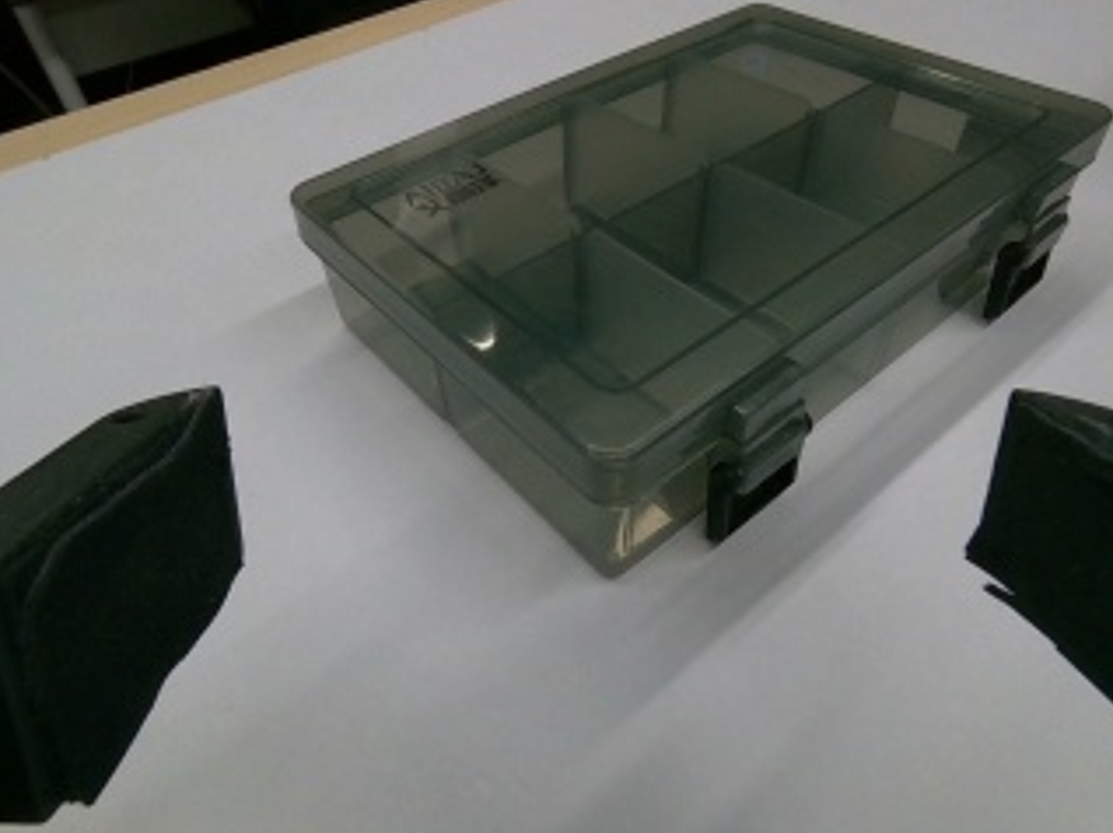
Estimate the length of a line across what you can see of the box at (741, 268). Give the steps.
Physical size ~ 21.1 cm
Edge pixels: (418, 398), (1110, 121)
Size in pixels = sqrt((1110 - 418)**2 + (398 - 121)**2) = 745 px
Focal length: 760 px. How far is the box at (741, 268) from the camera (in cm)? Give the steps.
Distance from the camera = focal length * physical size / size in pixels = 760 * 21.1 / 745 = 21.5 cm
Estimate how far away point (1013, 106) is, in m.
0.228
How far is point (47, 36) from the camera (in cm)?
131.6
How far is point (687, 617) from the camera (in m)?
0.165
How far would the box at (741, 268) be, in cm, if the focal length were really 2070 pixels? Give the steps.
Distance from the camera = focal length * physical size / size in pixels = 2070 * 21.1 / 745 = 58.6 cm
